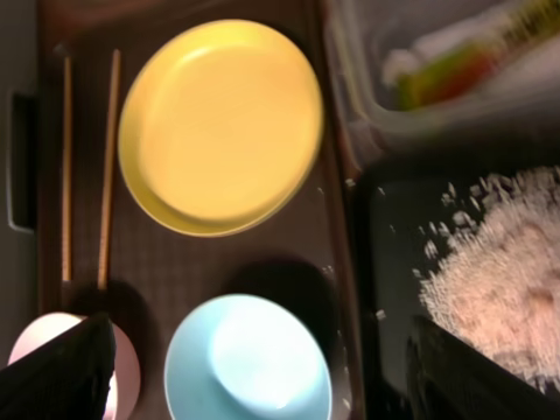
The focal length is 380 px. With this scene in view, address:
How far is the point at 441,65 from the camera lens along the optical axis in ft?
0.796

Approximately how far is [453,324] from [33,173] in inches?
16.27

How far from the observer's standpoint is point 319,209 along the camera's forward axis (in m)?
0.297

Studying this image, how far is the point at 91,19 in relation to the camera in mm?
396

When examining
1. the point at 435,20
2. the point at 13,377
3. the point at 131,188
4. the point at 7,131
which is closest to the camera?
the point at 13,377

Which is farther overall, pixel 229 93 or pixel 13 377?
pixel 229 93

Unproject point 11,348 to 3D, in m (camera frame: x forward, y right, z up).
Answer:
(0.330, -0.248, -0.127)

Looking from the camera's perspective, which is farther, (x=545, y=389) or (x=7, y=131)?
(x=7, y=131)

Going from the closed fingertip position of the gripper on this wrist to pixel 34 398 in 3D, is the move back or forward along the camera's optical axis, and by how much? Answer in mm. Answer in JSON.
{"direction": "back", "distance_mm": 25}

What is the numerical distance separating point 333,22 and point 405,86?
101 mm

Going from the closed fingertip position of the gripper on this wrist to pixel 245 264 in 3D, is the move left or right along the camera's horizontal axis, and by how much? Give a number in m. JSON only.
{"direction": "left", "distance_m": 0.022}

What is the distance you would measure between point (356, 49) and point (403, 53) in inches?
2.27

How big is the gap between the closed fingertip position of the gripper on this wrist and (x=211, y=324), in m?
0.203

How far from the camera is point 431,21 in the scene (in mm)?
287

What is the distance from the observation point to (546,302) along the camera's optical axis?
0.812 feet

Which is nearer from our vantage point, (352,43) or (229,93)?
(352,43)

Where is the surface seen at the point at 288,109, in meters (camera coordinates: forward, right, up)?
(0.308, 0.006, 0.082)

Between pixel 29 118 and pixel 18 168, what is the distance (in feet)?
0.199

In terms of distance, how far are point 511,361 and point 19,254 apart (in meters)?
0.419

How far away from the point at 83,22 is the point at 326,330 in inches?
15.92

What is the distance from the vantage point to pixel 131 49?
1.209 ft

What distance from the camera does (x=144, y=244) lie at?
0.339m

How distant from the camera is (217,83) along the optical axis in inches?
13.10

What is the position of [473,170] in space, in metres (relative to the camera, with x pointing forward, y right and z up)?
(0.269, 0.132, 0.027)

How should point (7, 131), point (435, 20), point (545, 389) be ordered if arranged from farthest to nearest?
point (7, 131) > point (435, 20) > point (545, 389)

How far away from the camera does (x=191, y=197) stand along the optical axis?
1.073 feet

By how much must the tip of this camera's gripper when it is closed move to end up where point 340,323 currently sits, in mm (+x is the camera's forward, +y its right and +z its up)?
(188, 50, -49)
